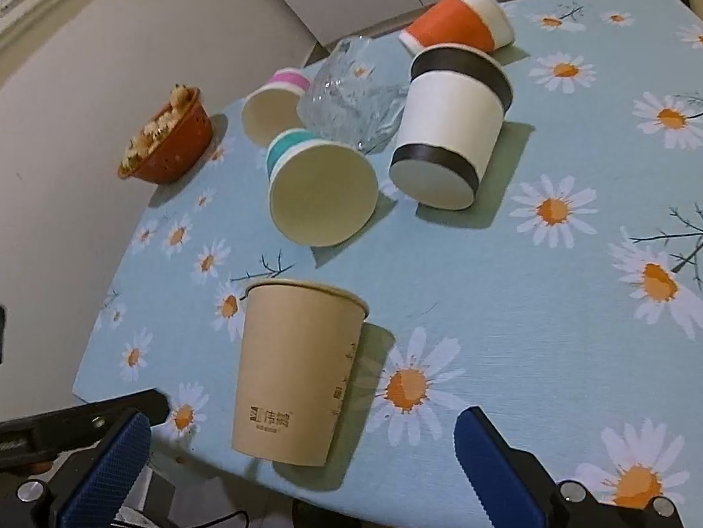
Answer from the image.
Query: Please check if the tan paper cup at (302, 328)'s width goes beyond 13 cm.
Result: No
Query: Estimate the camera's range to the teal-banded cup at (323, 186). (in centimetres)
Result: Roughly 24 cm
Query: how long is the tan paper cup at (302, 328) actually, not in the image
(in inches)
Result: Roughly 3 in
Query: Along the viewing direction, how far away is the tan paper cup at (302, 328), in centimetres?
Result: Roughly 18 cm
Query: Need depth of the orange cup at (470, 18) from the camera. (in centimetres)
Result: Roughly 22 cm
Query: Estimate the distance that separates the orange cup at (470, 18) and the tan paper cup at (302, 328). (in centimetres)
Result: Roughly 29 cm
